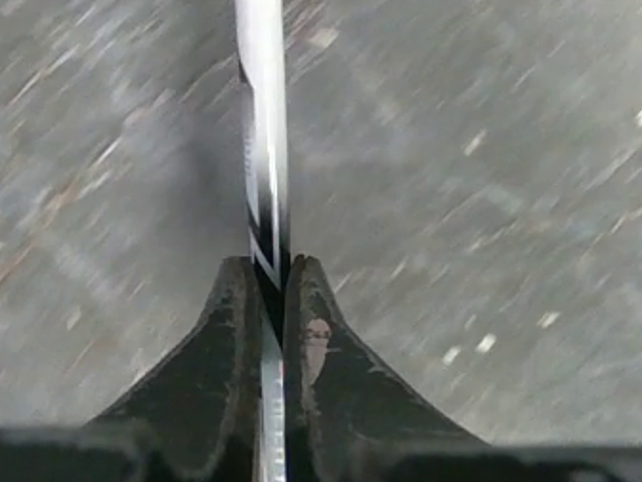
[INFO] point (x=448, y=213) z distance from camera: 158mm
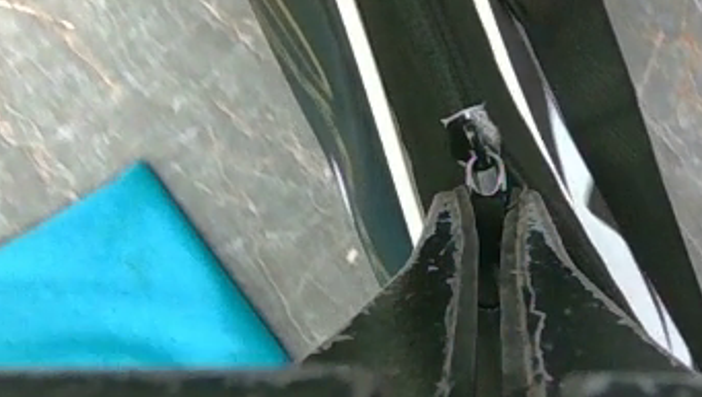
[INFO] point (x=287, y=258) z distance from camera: 374mm
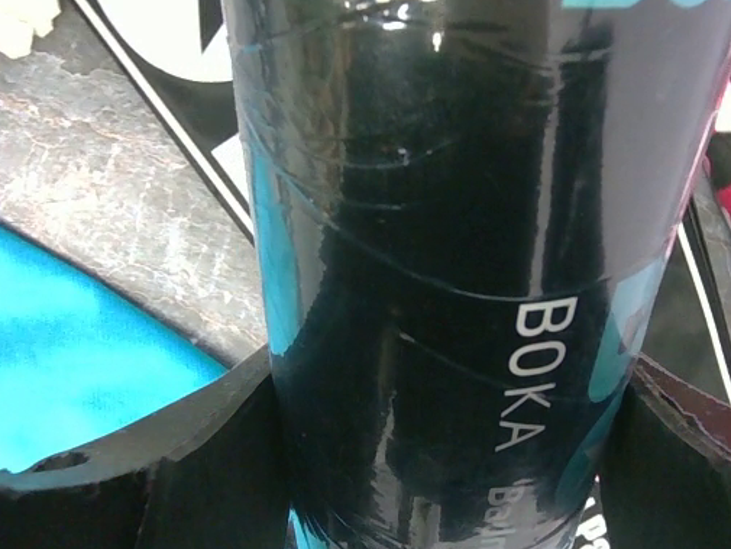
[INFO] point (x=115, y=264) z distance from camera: 283mm
